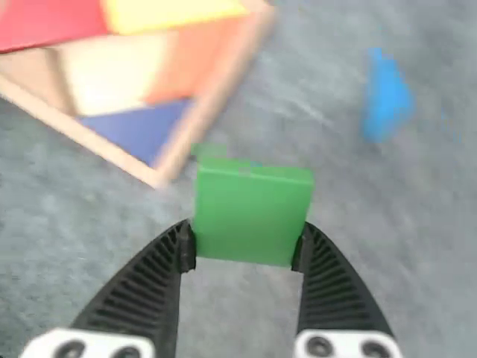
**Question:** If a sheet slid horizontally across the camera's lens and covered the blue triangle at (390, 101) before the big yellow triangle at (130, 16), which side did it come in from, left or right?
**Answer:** right

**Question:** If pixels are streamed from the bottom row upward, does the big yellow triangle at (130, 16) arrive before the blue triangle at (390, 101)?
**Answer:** no

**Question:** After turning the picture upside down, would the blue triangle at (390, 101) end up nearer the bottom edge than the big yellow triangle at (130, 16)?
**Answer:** no

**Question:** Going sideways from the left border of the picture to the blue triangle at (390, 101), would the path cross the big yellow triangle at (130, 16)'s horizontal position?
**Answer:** yes

